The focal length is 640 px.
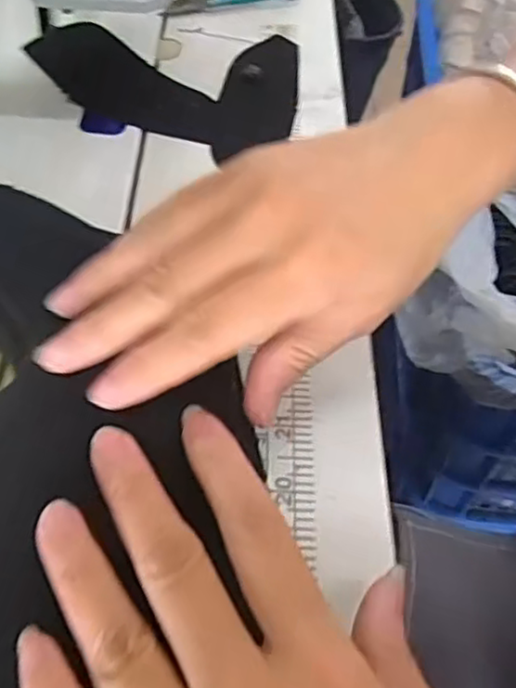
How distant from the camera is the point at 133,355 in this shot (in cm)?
21.2

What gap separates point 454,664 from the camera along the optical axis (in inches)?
14.40

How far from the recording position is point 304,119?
369 mm

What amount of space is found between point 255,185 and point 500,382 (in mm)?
329

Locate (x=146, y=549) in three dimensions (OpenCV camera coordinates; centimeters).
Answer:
(-3.1, 5.3, 19.0)

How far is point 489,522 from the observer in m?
0.74

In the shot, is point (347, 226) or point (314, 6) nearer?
point (347, 226)

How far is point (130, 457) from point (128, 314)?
0.04 meters

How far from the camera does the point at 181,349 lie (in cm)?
20.4

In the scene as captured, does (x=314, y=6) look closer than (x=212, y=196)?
No

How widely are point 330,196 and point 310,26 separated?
0.888 feet

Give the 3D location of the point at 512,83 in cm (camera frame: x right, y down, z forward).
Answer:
(9.8, -10.2, 23.8)

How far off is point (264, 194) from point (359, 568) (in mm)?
136

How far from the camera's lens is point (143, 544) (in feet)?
0.63

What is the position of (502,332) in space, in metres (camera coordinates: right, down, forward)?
(0.176, -0.015, 0.490)

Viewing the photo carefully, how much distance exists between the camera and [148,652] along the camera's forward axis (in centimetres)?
17.9

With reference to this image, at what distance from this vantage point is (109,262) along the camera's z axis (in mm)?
228

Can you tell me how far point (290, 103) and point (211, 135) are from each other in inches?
2.15

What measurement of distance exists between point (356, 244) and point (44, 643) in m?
0.14

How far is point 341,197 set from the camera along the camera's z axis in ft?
0.67
